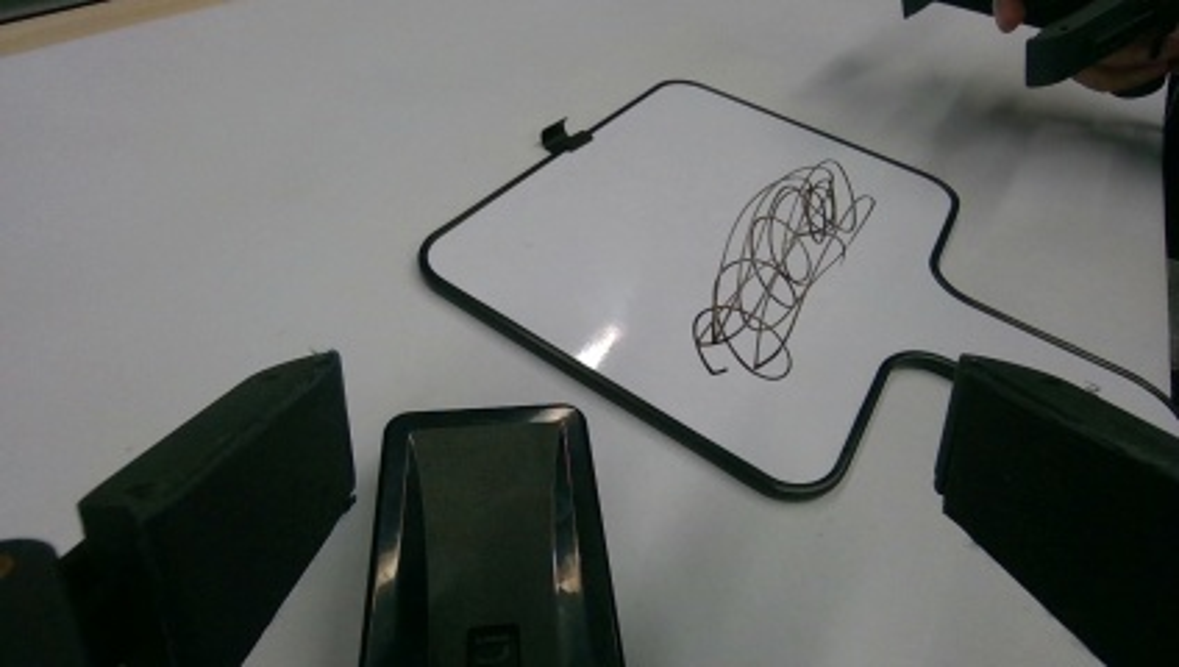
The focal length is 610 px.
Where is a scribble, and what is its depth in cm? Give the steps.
Location: (805, 215)
Opposite edges: (726, 243), (810, 286)
Span in pixels = sqrt((810 - 726)**2 + (286 - 243)**2) = 94 px
Physical span ~ 3.7 cm
Depth = focal length * physical span / span in pixels = 610 * 3.7 / 94 = 24.0 cm
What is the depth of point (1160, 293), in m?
0.255
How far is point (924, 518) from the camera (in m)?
0.173
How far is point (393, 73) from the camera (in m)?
0.321
